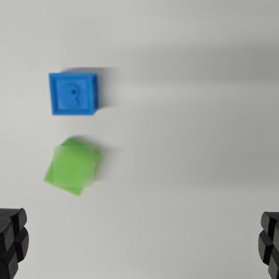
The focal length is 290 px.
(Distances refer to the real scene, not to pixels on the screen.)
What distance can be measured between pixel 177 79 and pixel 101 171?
0.181m

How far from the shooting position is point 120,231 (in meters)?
0.482

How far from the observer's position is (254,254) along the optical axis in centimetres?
48.8

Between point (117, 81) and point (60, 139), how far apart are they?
4.83 inches

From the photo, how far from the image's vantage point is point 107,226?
48.1 cm

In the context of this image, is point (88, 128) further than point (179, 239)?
No

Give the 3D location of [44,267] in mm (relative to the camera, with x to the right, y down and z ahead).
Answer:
(-156, 213, 497)

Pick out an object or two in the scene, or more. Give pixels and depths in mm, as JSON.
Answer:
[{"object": "plain white desk", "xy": [221, 145], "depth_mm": 449}, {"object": "blue cube", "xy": [74, 94], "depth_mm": 386}, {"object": "green cube", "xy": [73, 165], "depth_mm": 405}]

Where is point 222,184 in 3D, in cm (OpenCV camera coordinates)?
(13.1, 7.1, 46.3)

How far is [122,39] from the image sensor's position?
41.8cm

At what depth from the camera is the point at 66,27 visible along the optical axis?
0.416m

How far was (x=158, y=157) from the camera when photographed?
0.454 m

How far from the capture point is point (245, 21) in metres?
0.411

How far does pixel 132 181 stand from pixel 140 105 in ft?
0.393

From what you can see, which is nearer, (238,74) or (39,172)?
(238,74)

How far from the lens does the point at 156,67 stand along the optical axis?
426mm

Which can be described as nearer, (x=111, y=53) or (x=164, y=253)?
(x=111, y=53)

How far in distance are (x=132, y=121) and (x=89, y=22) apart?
150mm
